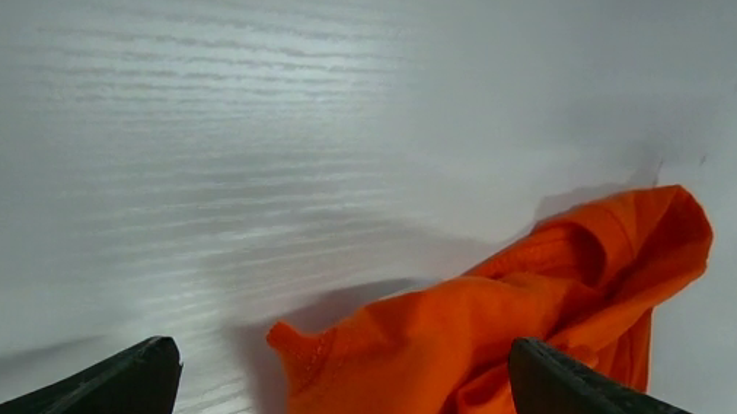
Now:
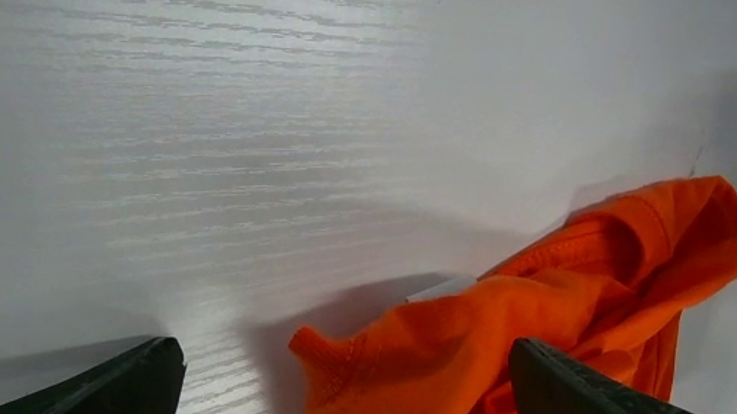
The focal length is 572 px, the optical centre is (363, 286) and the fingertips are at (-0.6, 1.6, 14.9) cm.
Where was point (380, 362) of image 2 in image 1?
[351, 353]
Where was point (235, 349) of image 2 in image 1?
[217, 347]
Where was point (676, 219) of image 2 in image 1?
[638, 226]
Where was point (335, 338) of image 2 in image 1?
[307, 332]
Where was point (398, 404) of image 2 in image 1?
[369, 393]
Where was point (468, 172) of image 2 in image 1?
[435, 185]
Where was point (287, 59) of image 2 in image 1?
[261, 86]
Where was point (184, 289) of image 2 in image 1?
[167, 292]
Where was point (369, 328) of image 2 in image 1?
[339, 323]
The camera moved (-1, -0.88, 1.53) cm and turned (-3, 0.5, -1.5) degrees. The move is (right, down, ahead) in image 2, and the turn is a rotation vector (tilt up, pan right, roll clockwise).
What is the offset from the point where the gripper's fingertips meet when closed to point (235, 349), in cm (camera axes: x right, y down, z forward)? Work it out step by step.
Match in image 1: (217, 347)
Lens distortion: small
With the camera's turn undone = (217, 347) rotated by (3, -0.5, 1.5) degrees = (211, 313)
Shift in y = 313 - 349 = -36 px
Pixels from centre = 313 - 286 = 27 px
Depth = (focal length · move down - pixels from centre · move ahead) / shift = (572 · (-0.88) - 27 · 1.53) / (-36) = (-503.36 - 41.31) / (-36) = -544.67 / (-36) = 15.1 cm
Right of the camera = (x - centre x) · depth / focal length = (235 - 363) · 15.1 / 572 = -3.4 cm
Down from the camera = (y - centre y) · depth / focal length = (349 - 286) · 15.1 / 572 = 1.7 cm
From the fingertips = (right, down, depth) - fingertips = (-3.4, 1.7, 15.1) - (-0.6, 1.6, 14.9) = (-2.8, 0.1, 0.2) cm
Between the fingers? maybe
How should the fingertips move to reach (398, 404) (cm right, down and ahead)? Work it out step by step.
Match in image 1: (369, 393)
Lens distortion: small
With the camera's turn undone = (369, 393) rotated by (3, -0.5, 1.5) degrees = (362, 362)
Shift in y = 362 - 404 = -42 px
Pixels from centre = 362 - 286 = 76 px
Depth = (focal length · move down - pixels from centre · move ahead) / shift = (572 · (-0.88) - 76 · 1.53) / (-42) = (-503.36 - 116.28) / (-42) = -619.64 / (-42) = 14.8 cm
Right of the camera = (x - centre x) · depth / focal length = (398 - 363) · 14.8 / 572 = 0.9 cm
Down from the camera = (y - centre y) · depth / focal length = (404 - 286) · 14.8 / 572 = 3.1 cm
From the fingertips = (right, down, depth) - fingertips = (0.9, 3.1, 14.8) - (-0.6, 1.6, 14.9) = (1.5, 1.5, -0.1) cm
Between the fingers? yes
